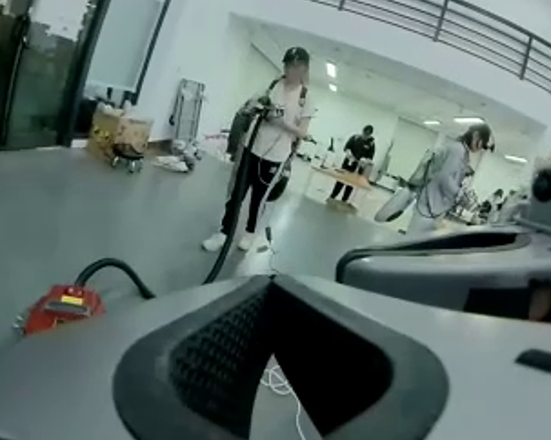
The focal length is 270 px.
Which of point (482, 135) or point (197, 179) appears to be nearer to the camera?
point (482, 135)

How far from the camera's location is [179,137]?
3.81 meters

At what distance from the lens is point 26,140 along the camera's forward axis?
1.94 metres

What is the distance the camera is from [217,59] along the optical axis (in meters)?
3.94

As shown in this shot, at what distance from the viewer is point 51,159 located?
82.35 inches

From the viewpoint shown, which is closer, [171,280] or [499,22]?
[171,280]

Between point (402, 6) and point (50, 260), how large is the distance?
16.478ft

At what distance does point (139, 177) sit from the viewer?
2.62 meters

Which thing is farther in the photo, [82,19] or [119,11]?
[119,11]

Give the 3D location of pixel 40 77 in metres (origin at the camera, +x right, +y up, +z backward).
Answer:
(-2.096, 1.130, -1.741)

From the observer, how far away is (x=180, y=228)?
2159mm

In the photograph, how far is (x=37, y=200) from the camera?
1.55 meters

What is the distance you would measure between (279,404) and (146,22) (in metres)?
3.71

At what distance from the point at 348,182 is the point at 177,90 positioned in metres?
2.99

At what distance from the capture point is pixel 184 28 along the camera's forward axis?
2806 mm

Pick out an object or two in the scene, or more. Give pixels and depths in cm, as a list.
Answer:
- vacuum cleaner [60, 306]: 65.8 cm

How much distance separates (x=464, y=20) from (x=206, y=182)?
4.57m

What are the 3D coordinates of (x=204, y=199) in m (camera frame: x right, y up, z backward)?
(-0.738, 0.203, -2.825)
